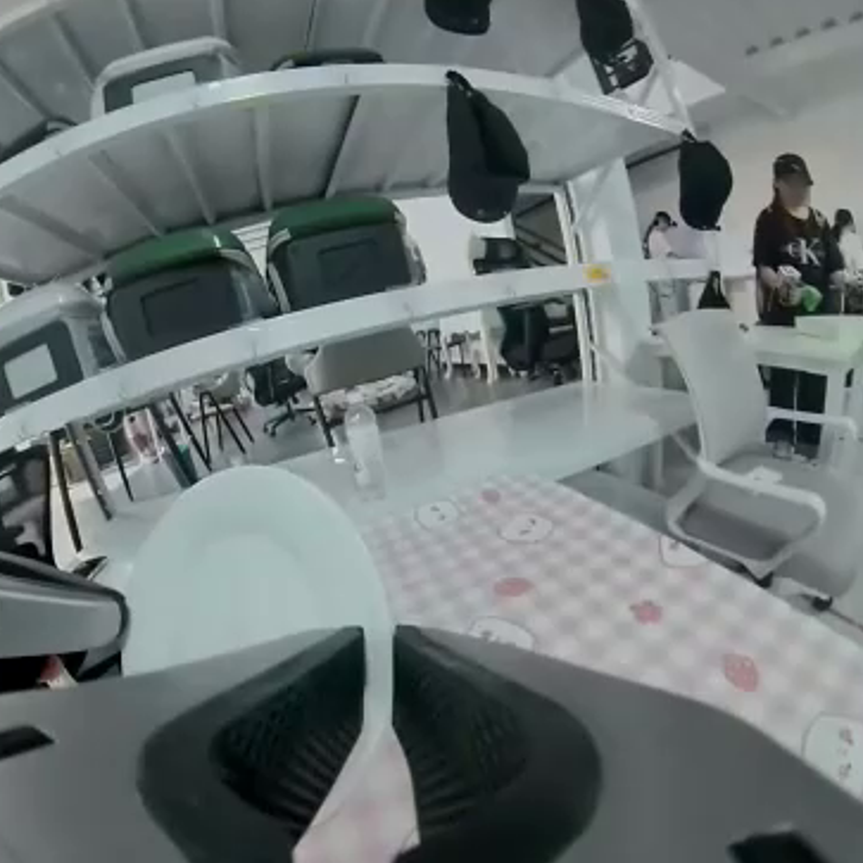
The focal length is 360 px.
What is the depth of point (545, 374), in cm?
197.3
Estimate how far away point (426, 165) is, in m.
0.88
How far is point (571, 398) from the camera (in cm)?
122.7
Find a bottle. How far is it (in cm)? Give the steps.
Location: (364, 441)
Edges: (355, 392), (372, 493)
Size in the image = √((372 - 355)² + (493 - 392)²) = 102 px
True size ≈ 20.2 cm
Depth = focal length · true size / size in the image = 360 · 20.2 / 102 = 71.3 cm
